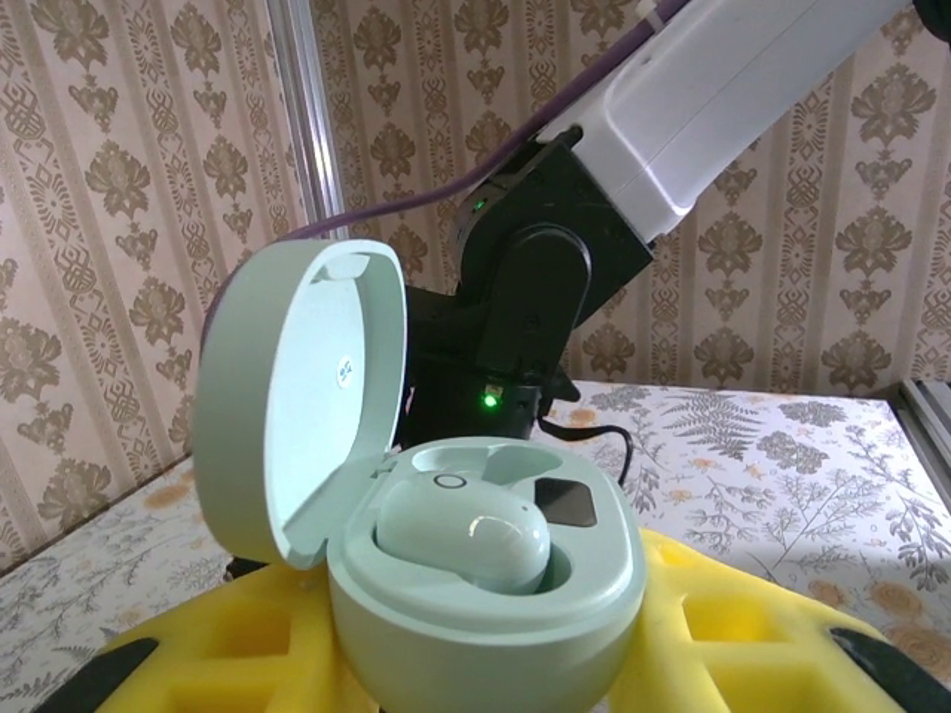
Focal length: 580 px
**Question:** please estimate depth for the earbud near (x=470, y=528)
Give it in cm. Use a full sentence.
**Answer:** The distance from the camera to the earbud near (x=470, y=528) is 6.5 cm.

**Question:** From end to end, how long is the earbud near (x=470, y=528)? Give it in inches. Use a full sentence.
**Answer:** Measured end to end, the earbud near (x=470, y=528) is approximately 0.8 in.

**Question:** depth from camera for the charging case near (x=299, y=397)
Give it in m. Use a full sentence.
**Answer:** The camera is separated from the charging case near (x=299, y=397) by 0.080 m.

